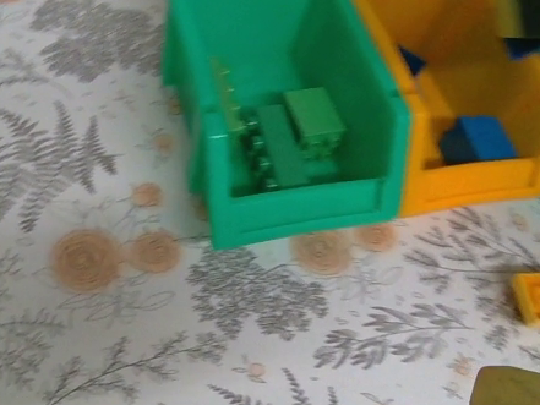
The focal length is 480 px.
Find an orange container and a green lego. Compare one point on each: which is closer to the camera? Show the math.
Orange container: at (430, 9), depth ≈ 38.1 cm
Green lego: at (318, 122), depth ≈ 31.4 cm
Depths: 31.4 < 38.1
Closer: green lego
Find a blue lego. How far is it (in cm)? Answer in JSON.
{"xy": [476, 140], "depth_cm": 33.1}
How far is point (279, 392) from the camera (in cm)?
26.3
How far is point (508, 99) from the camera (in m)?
0.336
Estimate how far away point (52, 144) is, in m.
0.311
